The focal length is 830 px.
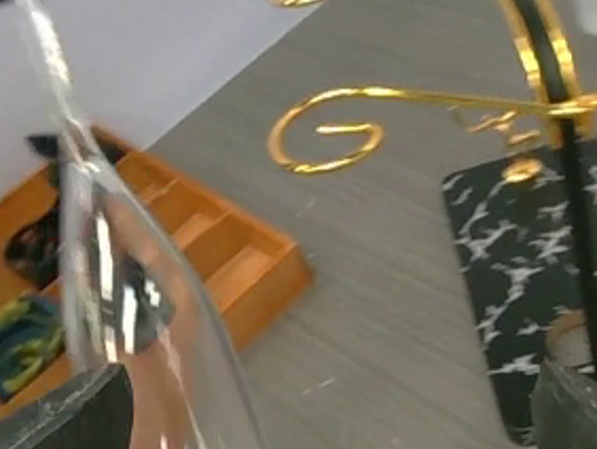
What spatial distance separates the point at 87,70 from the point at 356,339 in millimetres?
453

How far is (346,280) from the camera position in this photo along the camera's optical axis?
2.287 feet

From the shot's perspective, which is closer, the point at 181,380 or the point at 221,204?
the point at 181,380

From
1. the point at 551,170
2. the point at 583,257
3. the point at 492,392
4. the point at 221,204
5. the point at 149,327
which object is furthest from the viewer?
the point at 221,204

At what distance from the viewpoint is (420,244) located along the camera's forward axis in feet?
2.281

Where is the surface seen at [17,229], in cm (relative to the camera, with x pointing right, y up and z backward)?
(-26.4, -0.6, -79.9)

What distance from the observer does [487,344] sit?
582 millimetres

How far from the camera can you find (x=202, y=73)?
100.0 centimetres

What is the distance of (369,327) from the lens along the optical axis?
654 mm

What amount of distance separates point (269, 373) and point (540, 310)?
216 mm

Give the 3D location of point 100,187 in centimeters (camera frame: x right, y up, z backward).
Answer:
(-6.5, 1.2, -27.9)

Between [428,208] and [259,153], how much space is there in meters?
0.213

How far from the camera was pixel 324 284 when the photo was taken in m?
0.701

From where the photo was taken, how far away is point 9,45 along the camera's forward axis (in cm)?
84.8

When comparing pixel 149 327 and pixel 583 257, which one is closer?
pixel 149 327

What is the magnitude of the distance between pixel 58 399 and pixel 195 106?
2.785 ft

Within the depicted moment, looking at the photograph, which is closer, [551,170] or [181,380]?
[181,380]

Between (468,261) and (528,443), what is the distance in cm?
15.8

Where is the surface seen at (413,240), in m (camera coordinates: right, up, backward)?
(0.098, -0.014, -0.702)

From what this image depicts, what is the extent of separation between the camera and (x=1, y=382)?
68.1 cm

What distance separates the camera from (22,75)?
865mm

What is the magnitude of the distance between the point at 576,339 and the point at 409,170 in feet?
0.824

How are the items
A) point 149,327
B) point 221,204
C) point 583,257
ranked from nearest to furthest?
point 149,327
point 583,257
point 221,204
